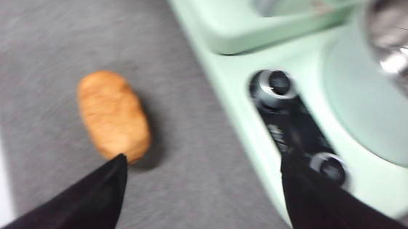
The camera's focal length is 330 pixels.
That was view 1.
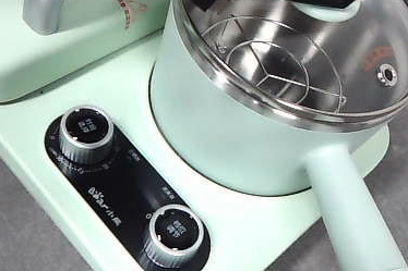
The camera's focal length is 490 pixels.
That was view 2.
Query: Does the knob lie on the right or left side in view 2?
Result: Left
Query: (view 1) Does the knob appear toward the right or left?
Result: Right
